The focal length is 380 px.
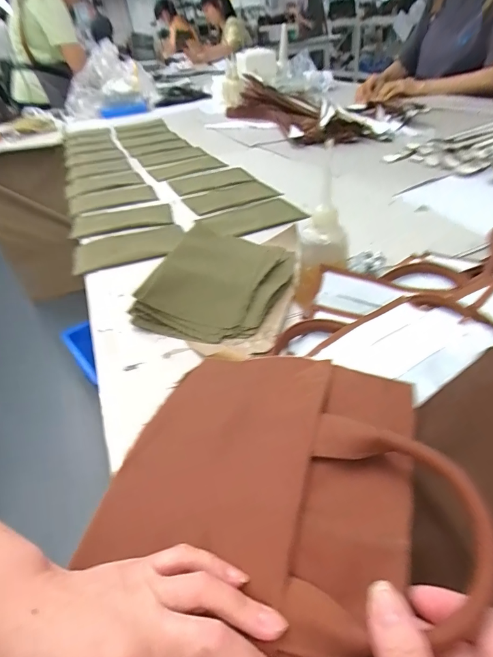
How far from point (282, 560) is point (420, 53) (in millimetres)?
1699

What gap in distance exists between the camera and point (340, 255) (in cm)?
42.5

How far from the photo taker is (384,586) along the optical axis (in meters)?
0.193

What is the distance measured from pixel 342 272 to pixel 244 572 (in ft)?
1.034

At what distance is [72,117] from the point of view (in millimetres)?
2103

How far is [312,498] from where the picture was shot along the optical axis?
0.251m

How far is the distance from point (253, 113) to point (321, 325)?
126.0cm

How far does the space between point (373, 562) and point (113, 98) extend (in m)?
2.209

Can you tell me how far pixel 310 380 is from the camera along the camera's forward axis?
31.9cm

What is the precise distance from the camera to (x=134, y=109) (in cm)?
190.6

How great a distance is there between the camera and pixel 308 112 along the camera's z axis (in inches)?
52.82

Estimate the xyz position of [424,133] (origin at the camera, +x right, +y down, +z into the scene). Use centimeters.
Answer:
(49.3, -53.8, 104.2)

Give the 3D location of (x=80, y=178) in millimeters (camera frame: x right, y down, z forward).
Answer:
(-464, -418, 1054)

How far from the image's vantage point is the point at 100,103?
195.4 centimetres

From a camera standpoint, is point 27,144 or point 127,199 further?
point 27,144

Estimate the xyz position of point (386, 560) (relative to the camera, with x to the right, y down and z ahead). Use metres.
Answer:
(0.082, 0.137, 0.222)

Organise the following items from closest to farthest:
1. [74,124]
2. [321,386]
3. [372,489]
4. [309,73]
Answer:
[372,489] < [321,386] < [309,73] < [74,124]

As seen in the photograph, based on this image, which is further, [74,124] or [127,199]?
[74,124]

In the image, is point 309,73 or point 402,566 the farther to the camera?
point 309,73

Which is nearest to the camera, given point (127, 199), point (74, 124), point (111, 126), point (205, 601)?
point (205, 601)

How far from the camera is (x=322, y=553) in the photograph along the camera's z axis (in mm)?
232

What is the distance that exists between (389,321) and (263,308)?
0.498ft

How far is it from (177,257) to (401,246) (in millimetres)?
329
